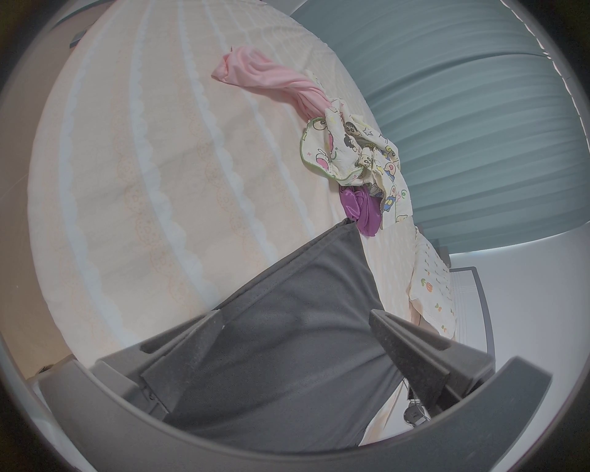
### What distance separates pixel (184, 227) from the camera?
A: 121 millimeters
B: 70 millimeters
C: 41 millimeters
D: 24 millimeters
A: 121 millimeters

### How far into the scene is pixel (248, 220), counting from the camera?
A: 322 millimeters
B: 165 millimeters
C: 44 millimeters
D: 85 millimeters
B: 165 millimeters

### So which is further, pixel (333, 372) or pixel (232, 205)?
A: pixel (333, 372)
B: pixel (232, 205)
A: pixel (333, 372)

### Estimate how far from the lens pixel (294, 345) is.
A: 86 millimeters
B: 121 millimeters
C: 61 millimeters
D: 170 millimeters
D: 170 millimeters

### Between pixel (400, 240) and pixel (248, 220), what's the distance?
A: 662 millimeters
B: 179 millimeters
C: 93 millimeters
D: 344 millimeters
A: 662 millimeters

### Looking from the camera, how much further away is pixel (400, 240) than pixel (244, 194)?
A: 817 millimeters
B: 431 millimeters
B: 431 millimeters

